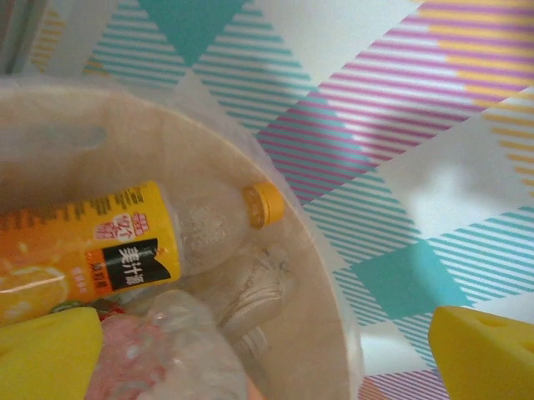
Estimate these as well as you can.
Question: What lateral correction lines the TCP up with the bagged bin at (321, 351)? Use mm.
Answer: 41 right

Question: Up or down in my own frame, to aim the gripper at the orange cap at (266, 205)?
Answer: down

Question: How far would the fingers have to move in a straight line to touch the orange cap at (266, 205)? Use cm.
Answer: 13.6

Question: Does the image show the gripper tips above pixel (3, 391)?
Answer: yes

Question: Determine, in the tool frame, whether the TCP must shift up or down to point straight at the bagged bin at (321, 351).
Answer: down

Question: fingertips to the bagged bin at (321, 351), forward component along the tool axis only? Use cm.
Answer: 9.1

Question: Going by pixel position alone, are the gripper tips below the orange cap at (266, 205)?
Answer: yes

